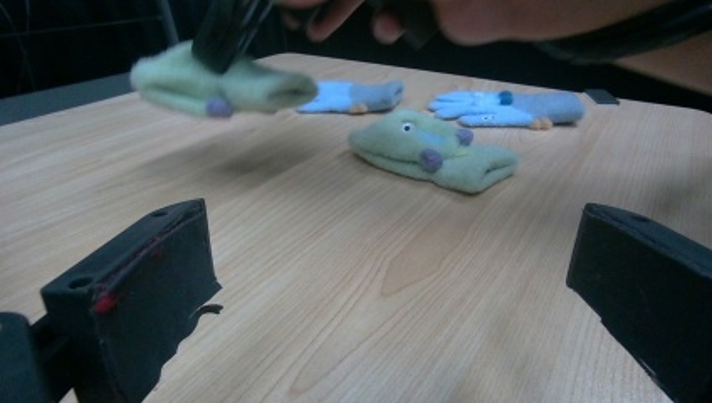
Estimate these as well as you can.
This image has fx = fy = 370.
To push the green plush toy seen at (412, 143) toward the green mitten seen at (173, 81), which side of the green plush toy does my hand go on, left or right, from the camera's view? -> right
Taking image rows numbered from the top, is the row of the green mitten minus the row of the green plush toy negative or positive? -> negative
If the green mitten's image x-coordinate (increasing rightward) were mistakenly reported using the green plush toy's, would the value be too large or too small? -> too large
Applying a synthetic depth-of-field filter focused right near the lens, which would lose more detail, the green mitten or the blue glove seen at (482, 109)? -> the blue glove
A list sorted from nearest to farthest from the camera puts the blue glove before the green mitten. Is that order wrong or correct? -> wrong
